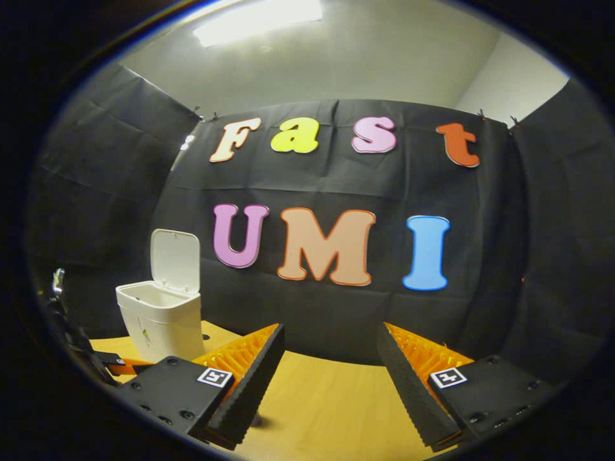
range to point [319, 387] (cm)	45.1
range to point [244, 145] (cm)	100.1
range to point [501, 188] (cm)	59.8
